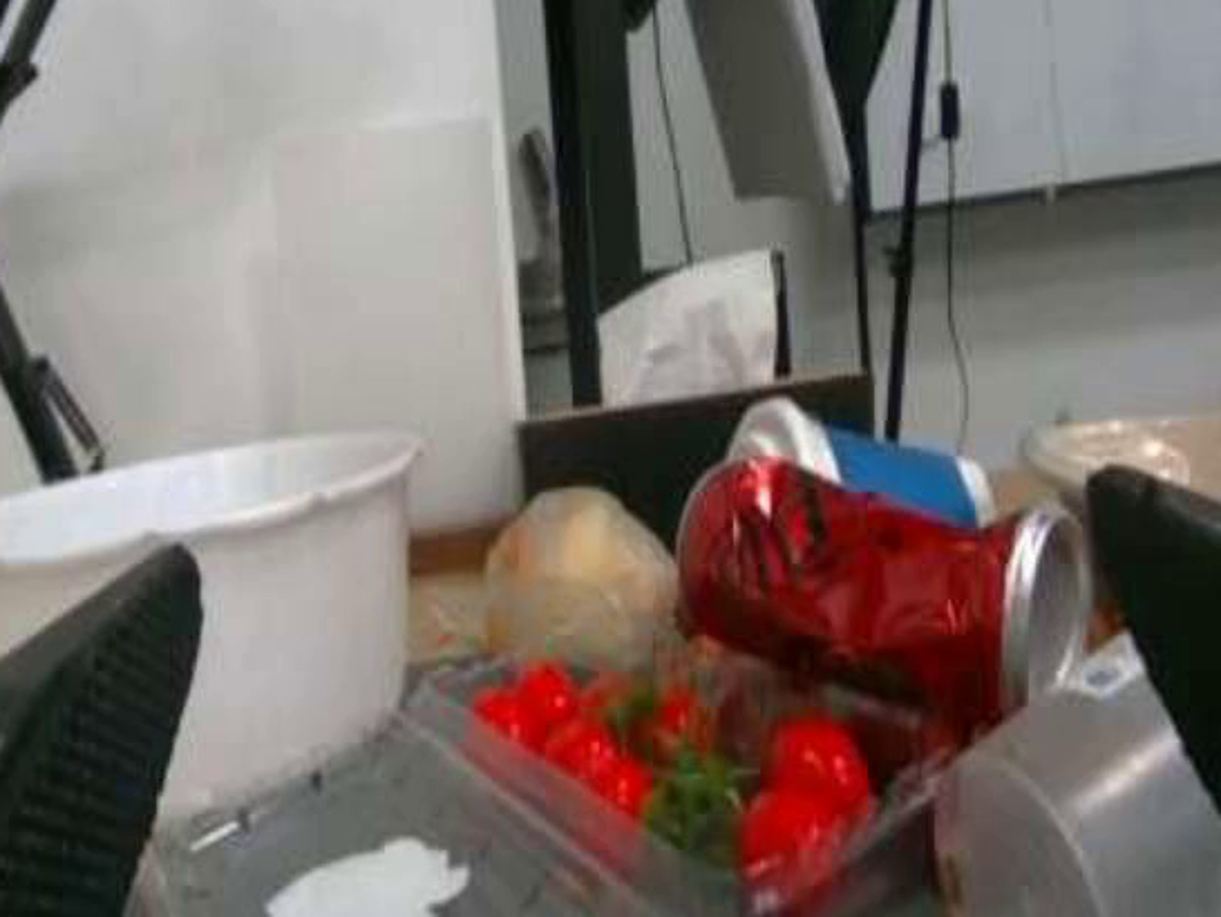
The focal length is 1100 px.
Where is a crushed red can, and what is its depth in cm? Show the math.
Pixel: (893, 602)
Opposite edges: (680, 569), (1086, 635)
Size in pixels = sqrt((1086 - 680)^2 + (635 - 569)^2) = 411 px
Actual size: about 13.6 cm
Distance from the camera = focal length * actual size / size in pixels = 1100 * 13.6 / 411 = 36.4 cm
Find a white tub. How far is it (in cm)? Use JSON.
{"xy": [296, 531], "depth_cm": 42.7}
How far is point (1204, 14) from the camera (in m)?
2.546
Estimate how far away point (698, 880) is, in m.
0.281
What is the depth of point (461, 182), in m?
0.738
